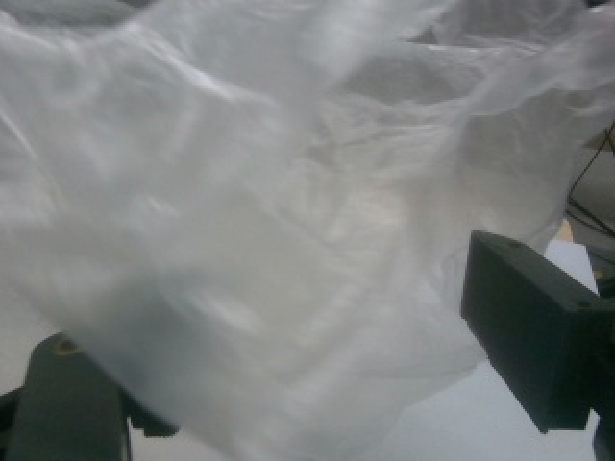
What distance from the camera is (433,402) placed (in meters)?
0.252

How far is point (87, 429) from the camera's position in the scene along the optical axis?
0.165 ft

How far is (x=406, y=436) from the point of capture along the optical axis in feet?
0.764

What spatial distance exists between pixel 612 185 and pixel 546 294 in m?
1.626

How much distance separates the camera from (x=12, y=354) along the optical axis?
27.2cm

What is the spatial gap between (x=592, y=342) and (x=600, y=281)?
4.518 feet

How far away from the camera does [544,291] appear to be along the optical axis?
73 mm

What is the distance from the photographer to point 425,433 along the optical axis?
235 millimetres

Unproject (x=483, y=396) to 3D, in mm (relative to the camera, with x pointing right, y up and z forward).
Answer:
(108, -102, 256)

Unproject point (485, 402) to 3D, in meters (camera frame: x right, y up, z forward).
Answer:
(0.108, -0.105, 0.253)

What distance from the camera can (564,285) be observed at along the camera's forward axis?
7.5 cm

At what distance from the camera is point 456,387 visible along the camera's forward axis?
26.2cm

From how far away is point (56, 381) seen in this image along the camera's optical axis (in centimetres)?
5.8

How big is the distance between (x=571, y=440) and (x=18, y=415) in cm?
27.7

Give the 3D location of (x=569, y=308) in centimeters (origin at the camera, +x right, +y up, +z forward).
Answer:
(4.3, -1.3, 6.8)
